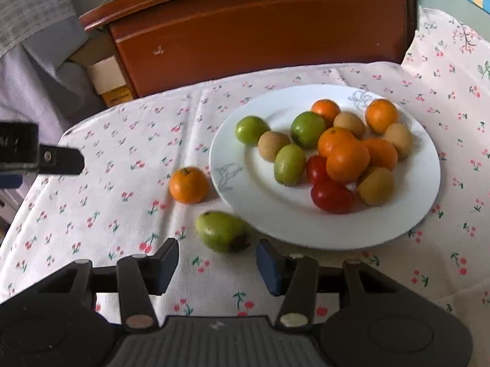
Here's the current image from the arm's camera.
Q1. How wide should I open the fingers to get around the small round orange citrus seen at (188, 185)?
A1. About 3.4 cm.

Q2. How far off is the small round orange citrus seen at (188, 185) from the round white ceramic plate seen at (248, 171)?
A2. About 5.0 cm.

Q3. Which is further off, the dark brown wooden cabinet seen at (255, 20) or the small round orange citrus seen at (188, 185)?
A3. The dark brown wooden cabinet.

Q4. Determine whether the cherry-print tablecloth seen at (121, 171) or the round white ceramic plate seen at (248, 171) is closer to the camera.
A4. The round white ceramic plate.

